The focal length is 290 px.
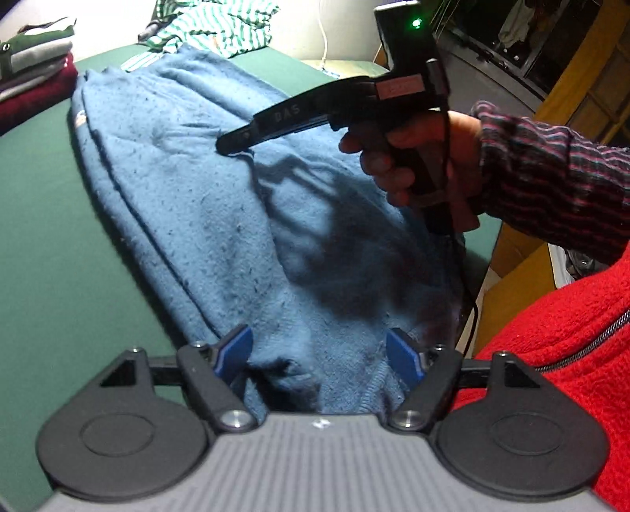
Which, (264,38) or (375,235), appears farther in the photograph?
(264,38)

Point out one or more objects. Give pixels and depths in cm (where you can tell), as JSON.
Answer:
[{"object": "blue knit sweater", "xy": [197, 197], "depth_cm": 19.4}, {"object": "green table", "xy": [59, 236]}]

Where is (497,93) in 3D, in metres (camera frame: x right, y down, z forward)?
(1.484, -1.432, 1.895)

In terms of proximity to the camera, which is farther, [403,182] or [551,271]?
[551,271]

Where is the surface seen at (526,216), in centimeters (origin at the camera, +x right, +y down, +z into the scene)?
(16.0, -3.5, 19.1)

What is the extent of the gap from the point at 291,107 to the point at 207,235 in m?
0.097

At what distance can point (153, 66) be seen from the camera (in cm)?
31.9

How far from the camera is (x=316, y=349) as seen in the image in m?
0.173

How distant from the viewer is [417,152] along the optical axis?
18.6cm

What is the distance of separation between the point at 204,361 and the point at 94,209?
7.70 inches

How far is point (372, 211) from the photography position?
10.34 inches

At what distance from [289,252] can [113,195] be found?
0.146 meters

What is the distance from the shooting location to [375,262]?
228mm

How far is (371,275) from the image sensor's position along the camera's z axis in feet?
0.718

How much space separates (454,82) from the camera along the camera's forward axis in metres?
2.082

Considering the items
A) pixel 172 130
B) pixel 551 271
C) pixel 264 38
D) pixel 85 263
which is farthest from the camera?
pixel 551 271

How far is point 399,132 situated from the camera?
0.563 feet

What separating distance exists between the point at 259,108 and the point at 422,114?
0.230 metres
